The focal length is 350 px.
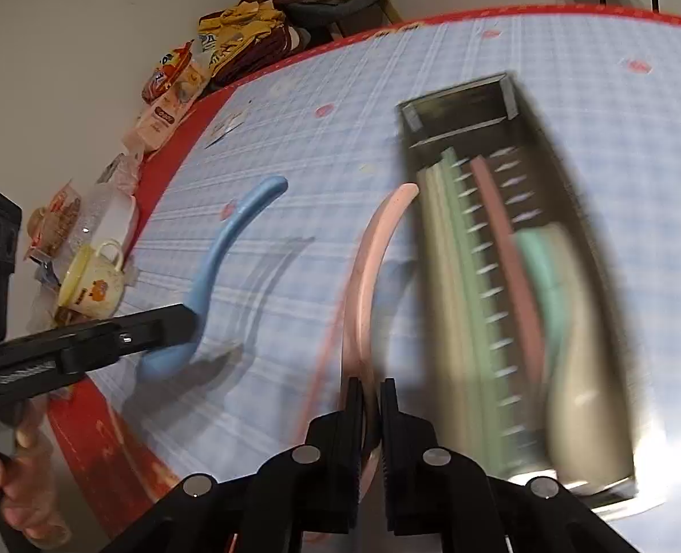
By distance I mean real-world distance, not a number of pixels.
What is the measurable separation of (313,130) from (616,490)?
1.349 feet

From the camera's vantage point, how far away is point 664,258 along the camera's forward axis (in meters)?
0.139

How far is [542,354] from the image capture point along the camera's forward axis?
15.9 cm

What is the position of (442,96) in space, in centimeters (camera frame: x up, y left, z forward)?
(14.1, -7.6, 23.9)

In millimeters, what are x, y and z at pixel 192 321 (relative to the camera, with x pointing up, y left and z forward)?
(-22, 76, 168)

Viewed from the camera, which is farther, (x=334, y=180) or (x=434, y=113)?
(x=334, y=180)

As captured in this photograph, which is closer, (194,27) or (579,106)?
(579,106)

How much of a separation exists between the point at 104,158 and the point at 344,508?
0.957m

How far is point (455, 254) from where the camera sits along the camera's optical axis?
0.203 m

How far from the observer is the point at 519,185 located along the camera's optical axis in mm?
213

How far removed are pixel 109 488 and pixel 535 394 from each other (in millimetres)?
445

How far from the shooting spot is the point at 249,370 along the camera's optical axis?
259 millimetres

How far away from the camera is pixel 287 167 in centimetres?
36.5

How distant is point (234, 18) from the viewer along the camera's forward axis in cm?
81.2

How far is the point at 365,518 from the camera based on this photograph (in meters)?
0.164

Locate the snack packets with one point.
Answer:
(182, 83)

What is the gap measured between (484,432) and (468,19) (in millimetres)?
492

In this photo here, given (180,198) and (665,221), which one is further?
(180,198)
